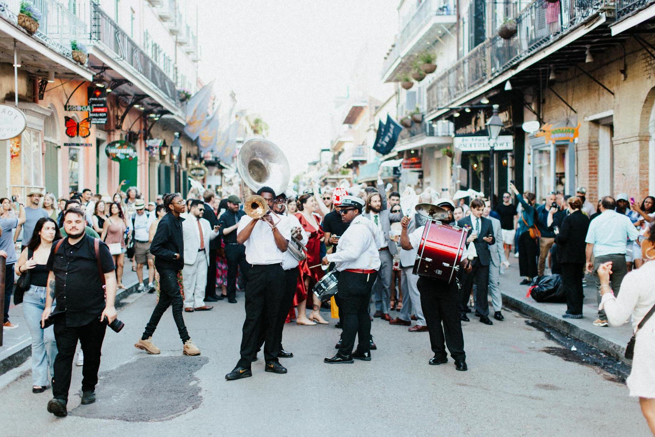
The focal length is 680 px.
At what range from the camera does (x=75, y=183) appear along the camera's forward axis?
62.8 feet

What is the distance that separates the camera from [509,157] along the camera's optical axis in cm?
2127

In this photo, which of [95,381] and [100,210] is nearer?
[95,381]

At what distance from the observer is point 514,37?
55.2 feet

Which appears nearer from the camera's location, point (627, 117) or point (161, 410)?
point (161, 410)

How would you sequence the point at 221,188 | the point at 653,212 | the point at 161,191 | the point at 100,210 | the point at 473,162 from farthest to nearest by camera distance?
the point at 221,188 > the point at 161,191 > the point at 473,162 > the point at 100,210 > the point at 653,212

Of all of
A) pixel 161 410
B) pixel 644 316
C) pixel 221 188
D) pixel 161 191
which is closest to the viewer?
pixel 644 316

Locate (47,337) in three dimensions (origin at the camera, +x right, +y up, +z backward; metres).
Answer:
(-2.51, -1.06, -6.09)

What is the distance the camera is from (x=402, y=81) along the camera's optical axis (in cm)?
3156

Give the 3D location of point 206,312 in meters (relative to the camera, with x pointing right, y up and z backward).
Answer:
(-1.95, -1.51, -10.90)

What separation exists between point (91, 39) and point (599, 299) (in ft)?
40.8

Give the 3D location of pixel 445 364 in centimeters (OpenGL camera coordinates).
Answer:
(127, -157, -732)

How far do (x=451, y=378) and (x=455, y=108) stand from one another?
17.2 m

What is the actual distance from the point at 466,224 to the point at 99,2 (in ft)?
47.9

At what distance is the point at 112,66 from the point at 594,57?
38.1 ft

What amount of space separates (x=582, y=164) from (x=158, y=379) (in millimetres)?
12106

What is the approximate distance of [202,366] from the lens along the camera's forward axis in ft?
23.7

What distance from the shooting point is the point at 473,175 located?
2588 cm

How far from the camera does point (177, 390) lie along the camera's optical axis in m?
6.28

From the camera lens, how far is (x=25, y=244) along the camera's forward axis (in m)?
10.9

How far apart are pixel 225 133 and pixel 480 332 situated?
74.9 ft

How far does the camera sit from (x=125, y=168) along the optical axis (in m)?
24.9

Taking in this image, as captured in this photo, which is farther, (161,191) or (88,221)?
(161,191)
